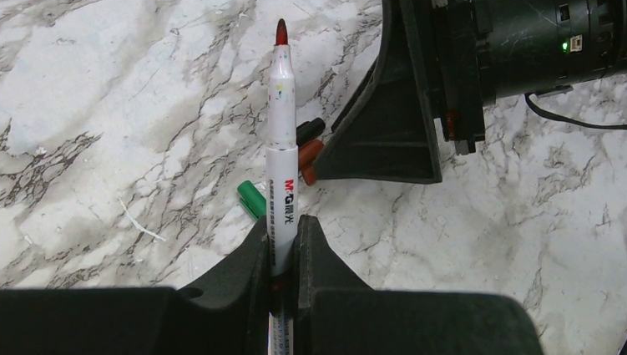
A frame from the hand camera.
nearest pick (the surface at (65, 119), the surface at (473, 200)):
the surface at (65, 119)
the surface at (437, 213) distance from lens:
0.282 m
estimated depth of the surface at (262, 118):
0.277 m
